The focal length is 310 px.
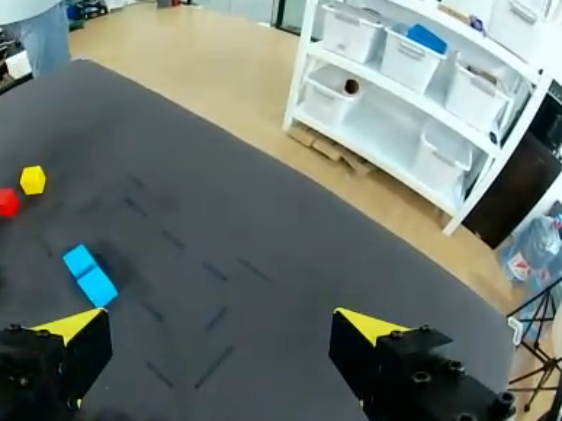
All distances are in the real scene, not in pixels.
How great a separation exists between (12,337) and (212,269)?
0.292 m

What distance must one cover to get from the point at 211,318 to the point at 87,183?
274 millimetres

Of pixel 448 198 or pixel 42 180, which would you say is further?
pixel 448 198

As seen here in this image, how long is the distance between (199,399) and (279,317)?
125 mm

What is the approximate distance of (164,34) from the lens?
251.3 centimetres

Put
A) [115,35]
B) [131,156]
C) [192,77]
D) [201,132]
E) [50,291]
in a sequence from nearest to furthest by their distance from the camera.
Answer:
[50,291] → [131,156] → [201,132] → [192,77] → [115,35]

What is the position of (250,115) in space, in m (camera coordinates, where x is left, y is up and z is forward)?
(0.175, 0.578, 1.801)

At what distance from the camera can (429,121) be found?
146.4 cm

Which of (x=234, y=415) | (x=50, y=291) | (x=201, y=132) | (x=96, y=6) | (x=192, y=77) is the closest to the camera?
(x=234, y=415)

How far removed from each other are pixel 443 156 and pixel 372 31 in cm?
64.5

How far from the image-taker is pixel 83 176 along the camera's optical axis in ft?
1.295

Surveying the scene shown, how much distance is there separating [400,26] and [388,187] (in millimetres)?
854

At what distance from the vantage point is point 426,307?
36.5 cm

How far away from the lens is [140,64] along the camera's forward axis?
6.695ft

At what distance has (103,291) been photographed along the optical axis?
271mm

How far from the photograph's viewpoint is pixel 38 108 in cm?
47.8

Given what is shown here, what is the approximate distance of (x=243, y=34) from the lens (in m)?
2.744

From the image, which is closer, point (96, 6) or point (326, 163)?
point (326, 163)

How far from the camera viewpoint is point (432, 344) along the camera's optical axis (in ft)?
0.247

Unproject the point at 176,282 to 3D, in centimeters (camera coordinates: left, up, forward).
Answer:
(11.6, -8.2, 32.7)

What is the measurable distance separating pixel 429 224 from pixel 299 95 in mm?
977

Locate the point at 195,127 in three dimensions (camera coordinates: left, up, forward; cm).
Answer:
(14.8, 14.8, 51.2)
